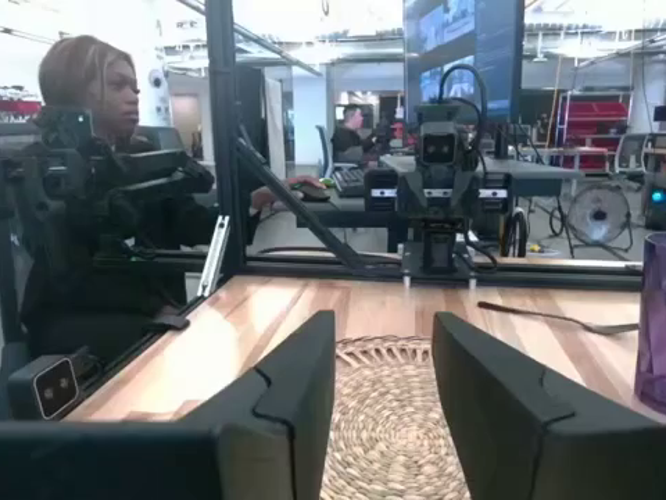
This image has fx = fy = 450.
<question>Tell me the distance between the camera and point (584, 299). (Unit: inches) No need to be exact.</question>
<answer>26</answer>
<question>need distance point (584, 299) to point (308, 440)
(Unit: inches) No need to be exact.</question>
<answer>28</answer>
<question>Depth to point (308, 440), please. (Unit: inches) No need to be exact.</question>
<answer>3</answer>
